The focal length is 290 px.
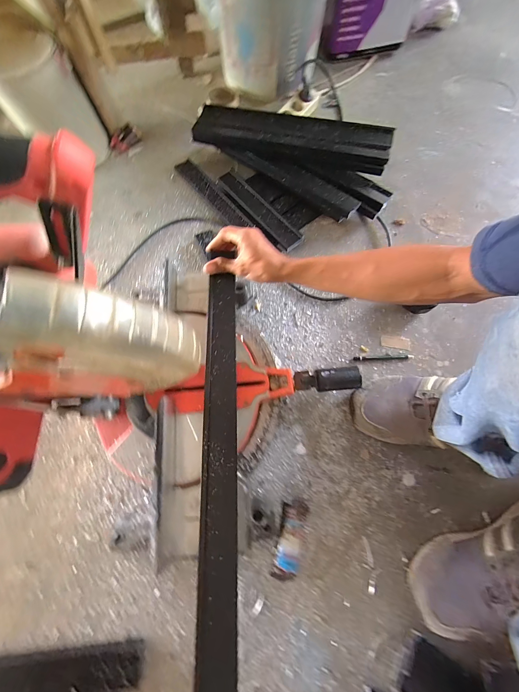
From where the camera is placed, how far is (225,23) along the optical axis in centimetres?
59.7

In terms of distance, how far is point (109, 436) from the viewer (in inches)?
18.33

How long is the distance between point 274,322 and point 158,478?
0.331m

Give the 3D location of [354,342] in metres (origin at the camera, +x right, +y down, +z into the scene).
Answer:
(0.179, -0.017, 0.575)

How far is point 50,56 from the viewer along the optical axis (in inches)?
19.11

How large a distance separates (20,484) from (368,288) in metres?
0.506

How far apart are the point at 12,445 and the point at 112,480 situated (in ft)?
0.693

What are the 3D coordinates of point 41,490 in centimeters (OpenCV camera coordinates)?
(-37.4, 23.5, 51.1)

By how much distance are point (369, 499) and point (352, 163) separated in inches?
25.52

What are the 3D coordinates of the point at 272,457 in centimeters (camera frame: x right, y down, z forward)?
(1.8, 17.7, 52.7)

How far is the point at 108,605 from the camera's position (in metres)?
0.476

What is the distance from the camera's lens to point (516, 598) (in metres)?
0.424

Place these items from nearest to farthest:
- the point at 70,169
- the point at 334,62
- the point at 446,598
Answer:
the point at 70,169, the point at 446,598, the point at 334,62

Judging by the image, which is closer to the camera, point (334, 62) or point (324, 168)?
point (324, 168)

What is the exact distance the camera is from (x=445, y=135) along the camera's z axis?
2.260 feet

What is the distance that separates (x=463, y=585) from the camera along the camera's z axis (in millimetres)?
438

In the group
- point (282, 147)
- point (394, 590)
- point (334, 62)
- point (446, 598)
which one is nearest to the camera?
point (446, 598)

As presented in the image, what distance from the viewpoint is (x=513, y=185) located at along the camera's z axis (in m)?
0.645

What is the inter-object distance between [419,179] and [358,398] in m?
0.556

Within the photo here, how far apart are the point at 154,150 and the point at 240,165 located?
0.826 ft

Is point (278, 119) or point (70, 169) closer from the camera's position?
point (70, 169)

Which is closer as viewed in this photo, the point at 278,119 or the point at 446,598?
the point at 446,598

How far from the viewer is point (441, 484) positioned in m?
0.520
